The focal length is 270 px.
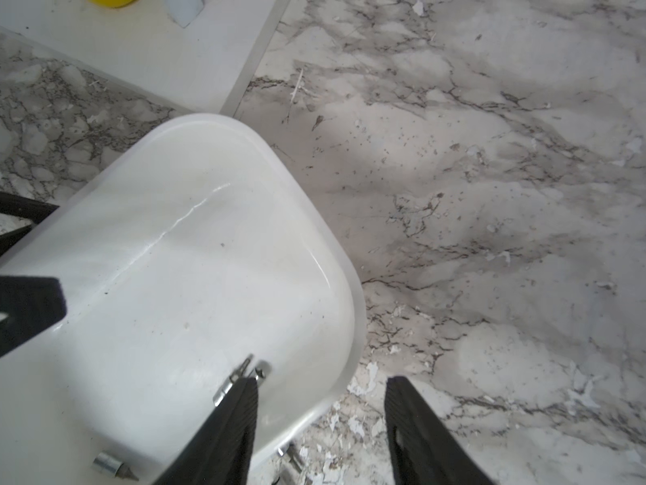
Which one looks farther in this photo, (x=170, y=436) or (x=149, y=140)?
(x=170, y=436)

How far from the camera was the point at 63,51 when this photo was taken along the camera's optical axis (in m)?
0.23

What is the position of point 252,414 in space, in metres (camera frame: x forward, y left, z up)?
(0.093, 0.024, -0.055)

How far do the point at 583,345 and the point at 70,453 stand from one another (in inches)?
13.61

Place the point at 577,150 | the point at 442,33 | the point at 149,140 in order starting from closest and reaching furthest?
1. the point at 149,140
2. the point at 577,150
3. the point at 442,33

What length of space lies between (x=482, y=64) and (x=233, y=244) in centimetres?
22.6

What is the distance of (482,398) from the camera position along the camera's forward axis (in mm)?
179

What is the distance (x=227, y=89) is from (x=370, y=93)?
0.366 feet

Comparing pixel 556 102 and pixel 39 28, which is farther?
pixel 39 28

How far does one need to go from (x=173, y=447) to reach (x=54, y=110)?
0.29 meters

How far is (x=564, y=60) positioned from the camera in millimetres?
202

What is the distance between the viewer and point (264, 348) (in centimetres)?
19.2

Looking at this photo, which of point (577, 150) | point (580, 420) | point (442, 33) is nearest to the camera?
point (580, 420)

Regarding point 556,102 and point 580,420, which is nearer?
point 580,420

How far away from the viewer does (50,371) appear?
189 mm

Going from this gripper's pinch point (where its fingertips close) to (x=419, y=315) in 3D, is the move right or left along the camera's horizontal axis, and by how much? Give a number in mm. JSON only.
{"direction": "right", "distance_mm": 69}

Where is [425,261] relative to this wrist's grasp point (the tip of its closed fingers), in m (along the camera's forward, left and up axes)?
(0.098, -0.074, 0.038)

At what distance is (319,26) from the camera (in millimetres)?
225

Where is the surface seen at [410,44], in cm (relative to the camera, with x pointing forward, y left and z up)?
(21.6, -6.9, 14.6)

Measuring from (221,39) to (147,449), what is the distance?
0.29 meters

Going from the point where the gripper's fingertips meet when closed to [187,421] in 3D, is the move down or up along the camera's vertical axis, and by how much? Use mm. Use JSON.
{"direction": "down", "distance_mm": 69}

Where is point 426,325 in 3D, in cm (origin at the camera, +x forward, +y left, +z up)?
(18.8, -7.0, -5.2)

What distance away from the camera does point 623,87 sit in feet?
0.64

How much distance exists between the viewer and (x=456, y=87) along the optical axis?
0.21 meters

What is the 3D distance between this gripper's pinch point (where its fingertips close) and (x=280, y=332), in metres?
0.10

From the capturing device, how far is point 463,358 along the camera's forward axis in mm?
183

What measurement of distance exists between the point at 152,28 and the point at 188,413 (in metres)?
0.29
